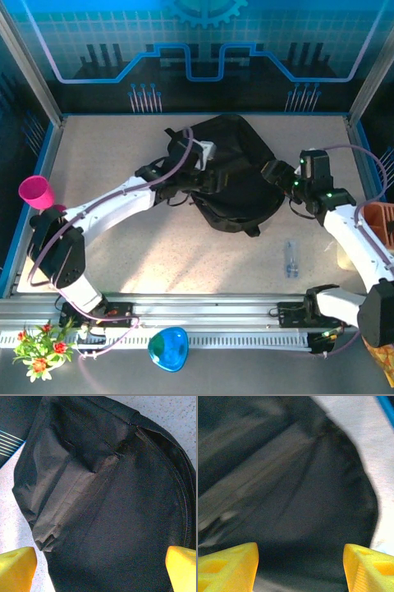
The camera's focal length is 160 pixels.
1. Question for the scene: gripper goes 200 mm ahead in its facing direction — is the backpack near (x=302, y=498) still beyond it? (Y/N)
N
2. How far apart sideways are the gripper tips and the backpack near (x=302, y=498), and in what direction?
The lateral shift required before the jaws line up with the backpack near (x=302, y=498) is 3 mm right.
